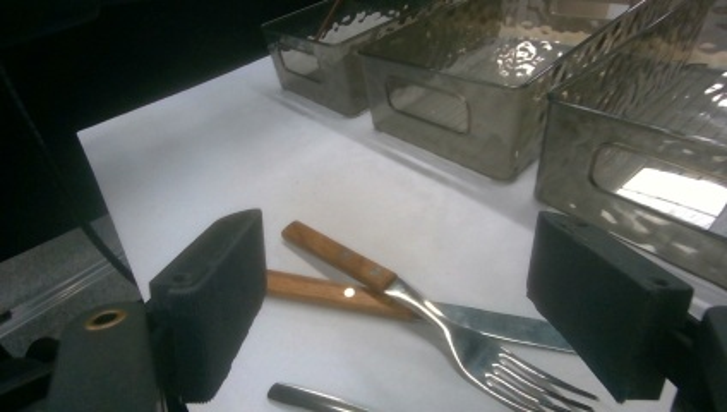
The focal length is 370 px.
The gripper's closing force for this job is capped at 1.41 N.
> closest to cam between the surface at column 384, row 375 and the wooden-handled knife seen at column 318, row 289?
The surface at column 384, row 375.
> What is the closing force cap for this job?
The closing force is capped at 1.41 N.
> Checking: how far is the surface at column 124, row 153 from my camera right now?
41.7cm.
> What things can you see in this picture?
I can see a fork and a knife with wooden handles, part of another metal utensil, three see-through bins, a white surface and dark gripper jaws.
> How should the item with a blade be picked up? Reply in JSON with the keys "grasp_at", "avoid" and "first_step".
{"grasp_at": "wooden handle", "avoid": "metal blade", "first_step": "lift away the fork lying across it"}
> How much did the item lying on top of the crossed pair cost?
I can't tell its price from the photo.
